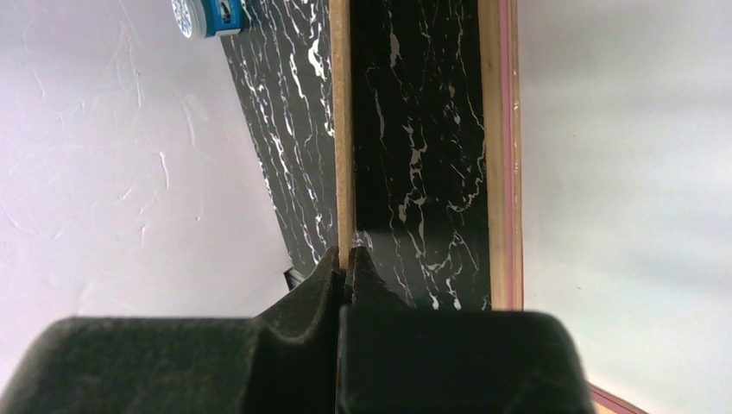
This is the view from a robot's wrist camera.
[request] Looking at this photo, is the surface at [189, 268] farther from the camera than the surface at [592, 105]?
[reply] yes
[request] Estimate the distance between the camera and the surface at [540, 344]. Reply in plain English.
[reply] Roughly 32 mm.
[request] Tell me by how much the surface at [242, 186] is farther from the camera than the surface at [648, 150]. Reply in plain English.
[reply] 463 mm more distance.
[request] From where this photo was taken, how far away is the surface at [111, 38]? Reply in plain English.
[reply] 523 mm.
